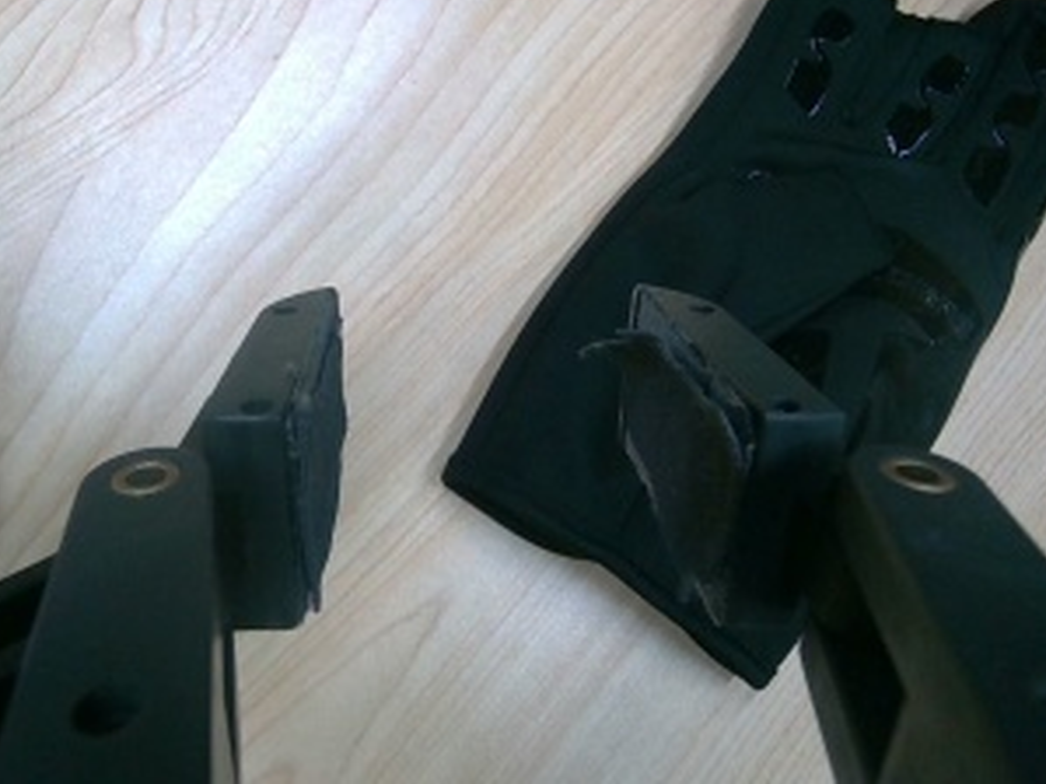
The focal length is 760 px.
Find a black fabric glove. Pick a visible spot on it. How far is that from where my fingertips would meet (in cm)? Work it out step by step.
Where the fingertips would meet: at (467, 331), depth ≈ 10.8 cm
Black fabric glove: at (837, 204), depth ≈ 19.7 cm
Ahead = object depth − fingertip depth = 19.7 − 10.8 = 8.9 cm
Right of the fingertips ≈ 10.1 cm
Down from the fingertips ≈ -3.7 cm
Straight-line distance = √(ahead² + right² + down²) = √(8.9² + 10.1² + (-3.7)²) = 14.0 cm
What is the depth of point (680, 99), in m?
0.215
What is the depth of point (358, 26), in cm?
20.6
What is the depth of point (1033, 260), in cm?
21.9
